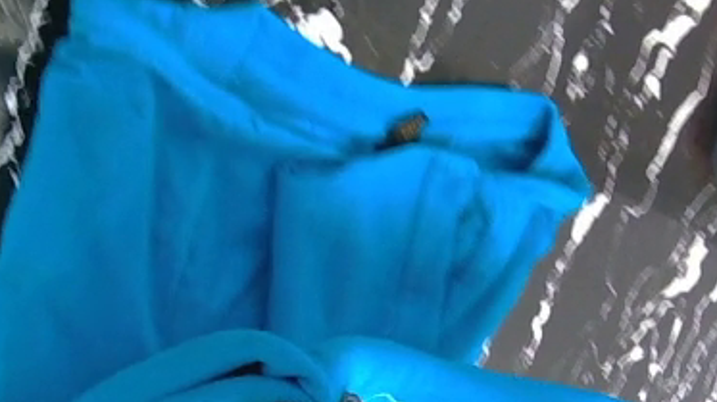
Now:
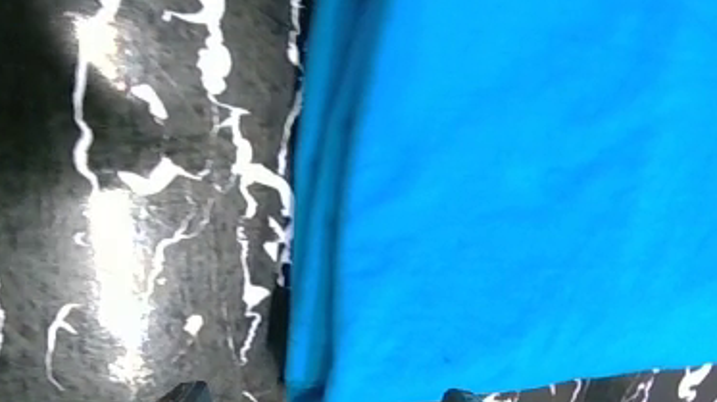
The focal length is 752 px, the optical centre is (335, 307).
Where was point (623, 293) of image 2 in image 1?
out of view
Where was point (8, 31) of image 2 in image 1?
out of view
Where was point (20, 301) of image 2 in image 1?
out of view
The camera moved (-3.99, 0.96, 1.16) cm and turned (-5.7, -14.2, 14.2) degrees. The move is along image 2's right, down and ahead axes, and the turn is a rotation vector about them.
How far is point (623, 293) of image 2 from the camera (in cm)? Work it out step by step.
Match in image 1: out of view, so can't triangulate
Depth by eye ~ 26.7 cm
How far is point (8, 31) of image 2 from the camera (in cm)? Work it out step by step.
Match in image 1: out of view, so can't triangulate
Depth by eye ~ 17.4 cm
